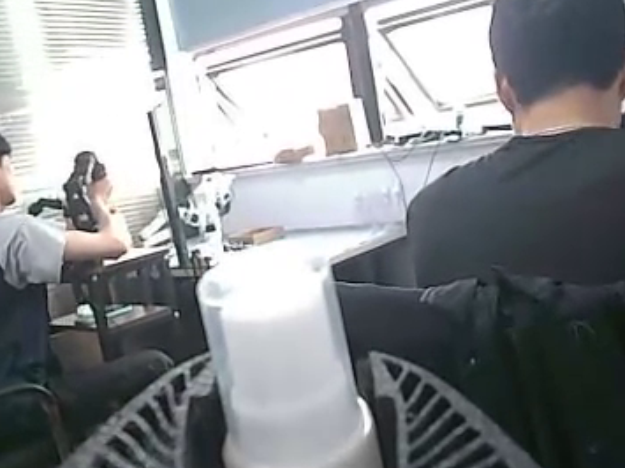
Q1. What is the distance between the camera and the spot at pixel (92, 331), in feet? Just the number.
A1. 7.1

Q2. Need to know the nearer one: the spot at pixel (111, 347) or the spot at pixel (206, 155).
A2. spot at pixel (111, 347)

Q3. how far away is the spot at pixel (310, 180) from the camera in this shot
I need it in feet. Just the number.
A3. 9.3

